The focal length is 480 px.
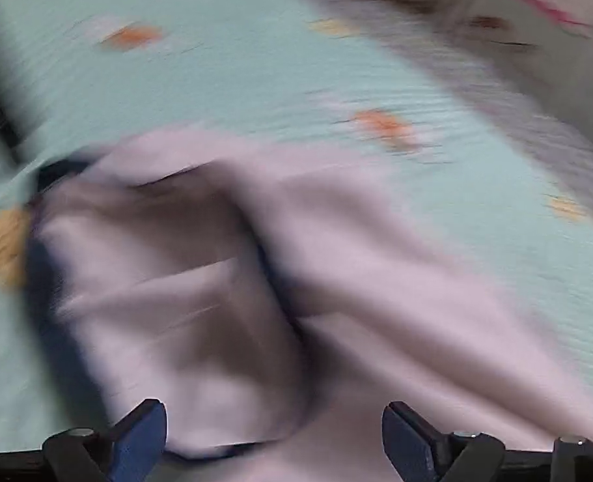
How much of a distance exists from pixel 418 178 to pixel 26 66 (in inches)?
16.63

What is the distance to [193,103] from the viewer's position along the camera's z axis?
449mm

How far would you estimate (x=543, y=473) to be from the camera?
0.270 ft

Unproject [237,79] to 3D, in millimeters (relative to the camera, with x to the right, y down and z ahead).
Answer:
(-65, -186, 532)

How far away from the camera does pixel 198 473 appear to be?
0.552 feet

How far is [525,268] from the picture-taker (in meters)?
0.485

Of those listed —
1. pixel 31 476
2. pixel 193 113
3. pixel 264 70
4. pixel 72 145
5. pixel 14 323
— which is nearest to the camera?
pixel 31 476

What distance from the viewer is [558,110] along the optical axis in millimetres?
2100

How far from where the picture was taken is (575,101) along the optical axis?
6.696 feet

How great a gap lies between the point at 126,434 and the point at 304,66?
62.3 centimetres

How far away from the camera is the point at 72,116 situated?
1.178ft

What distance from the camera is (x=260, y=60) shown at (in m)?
0.607

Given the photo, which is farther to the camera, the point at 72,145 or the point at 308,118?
the point at 308,118

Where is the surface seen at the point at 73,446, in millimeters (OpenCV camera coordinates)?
(-46, 41, 85)

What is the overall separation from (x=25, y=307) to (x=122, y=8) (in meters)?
0.532

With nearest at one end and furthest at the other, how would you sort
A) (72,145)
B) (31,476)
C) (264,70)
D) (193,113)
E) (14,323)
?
(31,476), (14,323), (72,145), (193,113), (264,70)

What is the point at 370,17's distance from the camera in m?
1.189

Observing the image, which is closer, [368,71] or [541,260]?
[541,260]

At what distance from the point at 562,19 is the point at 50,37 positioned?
2323mm

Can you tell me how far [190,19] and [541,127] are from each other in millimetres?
917

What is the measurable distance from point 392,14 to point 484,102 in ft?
1.893

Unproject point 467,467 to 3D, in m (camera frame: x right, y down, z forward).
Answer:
(0.033, 0.042, 0.080)

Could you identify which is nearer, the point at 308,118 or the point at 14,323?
the point at 14,323
